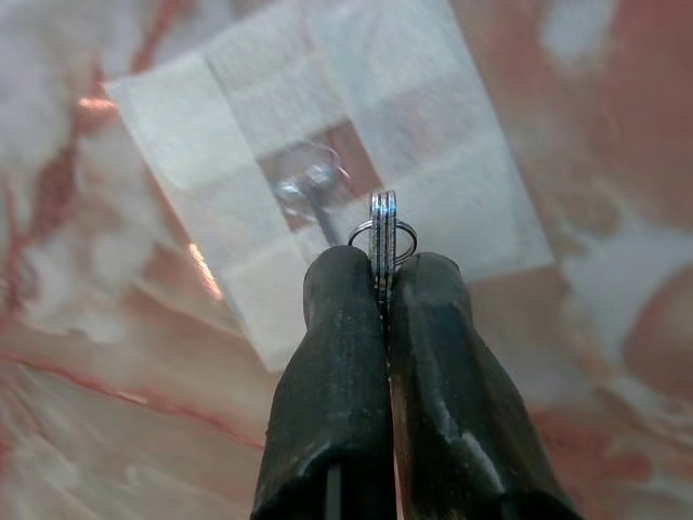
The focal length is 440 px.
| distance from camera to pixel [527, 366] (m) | 0.134 |
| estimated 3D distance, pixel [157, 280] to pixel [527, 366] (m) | 0.126 |
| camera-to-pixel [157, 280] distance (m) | 0.151 |
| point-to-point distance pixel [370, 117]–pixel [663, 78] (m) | 0.070 |
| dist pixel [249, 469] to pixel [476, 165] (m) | 0.148 |
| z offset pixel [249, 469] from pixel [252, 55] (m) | 0.061 |
